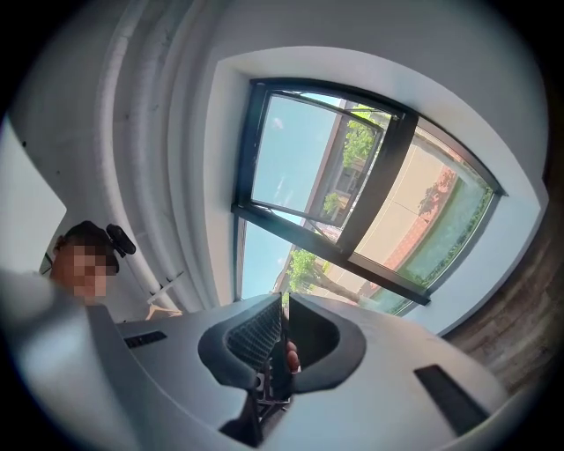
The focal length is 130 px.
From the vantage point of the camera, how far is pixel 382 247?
761 millimetres

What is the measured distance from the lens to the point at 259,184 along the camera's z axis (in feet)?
3.127

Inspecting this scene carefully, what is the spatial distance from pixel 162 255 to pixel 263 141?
109.5 centimetres

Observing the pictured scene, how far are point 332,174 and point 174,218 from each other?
45.04 inches

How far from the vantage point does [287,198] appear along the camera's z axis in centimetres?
97.7

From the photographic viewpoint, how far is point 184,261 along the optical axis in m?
1.005

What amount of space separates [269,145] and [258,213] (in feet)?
1.546

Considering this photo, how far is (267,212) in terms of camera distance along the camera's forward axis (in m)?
0.918

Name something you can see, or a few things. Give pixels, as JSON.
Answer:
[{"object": "window", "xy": [352, 176]}]

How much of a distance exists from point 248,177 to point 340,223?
767 mm

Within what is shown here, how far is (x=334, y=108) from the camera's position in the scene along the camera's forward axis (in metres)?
0.616

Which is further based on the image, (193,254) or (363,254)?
(193,254)

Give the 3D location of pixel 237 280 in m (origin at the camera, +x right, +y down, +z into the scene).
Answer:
(-0.587, 0.673, 1.576)

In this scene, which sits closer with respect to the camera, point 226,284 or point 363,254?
point 363,254

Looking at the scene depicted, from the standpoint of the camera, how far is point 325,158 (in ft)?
2.546

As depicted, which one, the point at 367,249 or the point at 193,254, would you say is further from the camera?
the point at 193,254

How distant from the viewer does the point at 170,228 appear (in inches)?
30.42

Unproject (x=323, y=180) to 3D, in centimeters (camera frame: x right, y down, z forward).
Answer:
(27.8, -33.0, 87.5)
